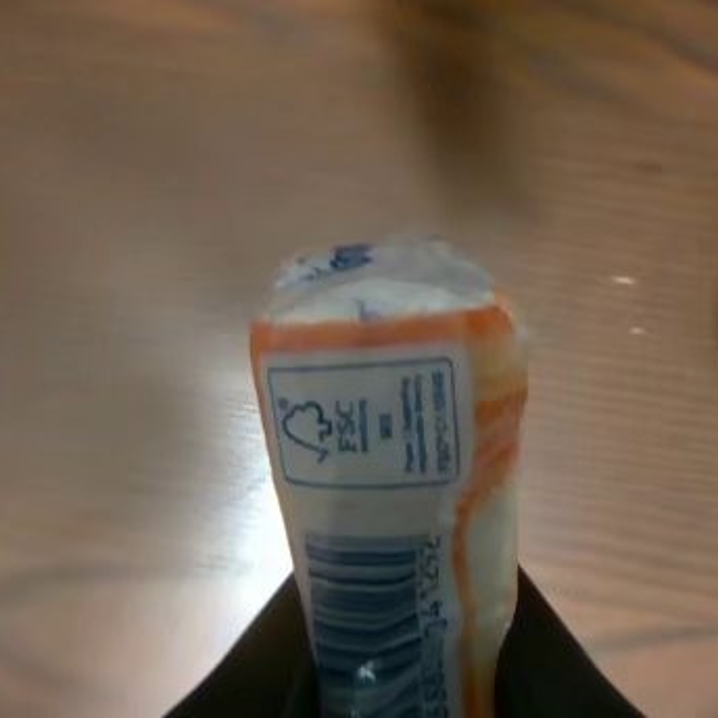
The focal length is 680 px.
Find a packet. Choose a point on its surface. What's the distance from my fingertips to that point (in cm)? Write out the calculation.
Where the fingertips would meet: at (393, 582), depth ≈ 9.5 cm
Packet: at (387, 339), depth ≈ 5.4 cm
Forward = object depth - fingertip depth = 5.4 - 9.5 = -4.1 cm
Right of the fingertips ≈ 0.0 cm
Down from the fingertips ≈ -3.4 cm
Straight-line distance = √(forward² + right² + down²) = √((-4.1)² + 0.0² + (-3.4)²) = 5.3 cm
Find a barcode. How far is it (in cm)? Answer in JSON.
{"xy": [360, 568], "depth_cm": 5.9}
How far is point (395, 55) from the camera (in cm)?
20.4
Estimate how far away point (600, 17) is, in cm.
20.2
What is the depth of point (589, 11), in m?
0.20
